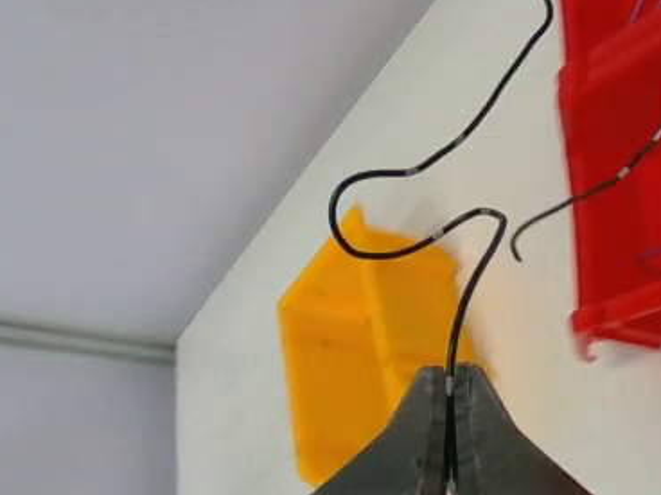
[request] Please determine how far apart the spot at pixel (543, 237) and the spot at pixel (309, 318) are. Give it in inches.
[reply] 7.7
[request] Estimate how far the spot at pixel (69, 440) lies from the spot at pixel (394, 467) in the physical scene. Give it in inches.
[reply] 37.2
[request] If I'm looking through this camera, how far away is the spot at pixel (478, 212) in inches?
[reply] 20.8
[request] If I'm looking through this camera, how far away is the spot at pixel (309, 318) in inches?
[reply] 23.0
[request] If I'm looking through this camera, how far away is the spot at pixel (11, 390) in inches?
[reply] 38.0
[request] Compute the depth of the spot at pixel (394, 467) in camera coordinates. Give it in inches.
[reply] 3.6
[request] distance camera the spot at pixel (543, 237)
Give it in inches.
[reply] 18.4
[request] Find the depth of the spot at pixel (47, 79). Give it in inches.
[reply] 28.6
